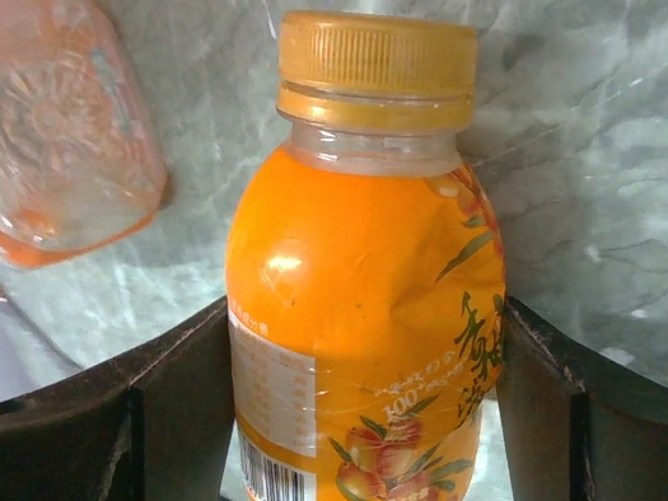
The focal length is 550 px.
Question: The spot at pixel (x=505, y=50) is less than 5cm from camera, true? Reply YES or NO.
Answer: NO

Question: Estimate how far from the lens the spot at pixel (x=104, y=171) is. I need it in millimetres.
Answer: 219mm

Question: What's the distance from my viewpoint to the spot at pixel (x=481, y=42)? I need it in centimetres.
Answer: 12.3cm

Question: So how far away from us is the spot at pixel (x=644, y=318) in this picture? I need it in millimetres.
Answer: 122mm

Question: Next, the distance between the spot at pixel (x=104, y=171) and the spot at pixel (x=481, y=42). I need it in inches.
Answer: 6.1in

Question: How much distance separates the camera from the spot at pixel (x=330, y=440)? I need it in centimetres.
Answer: 11.2cm

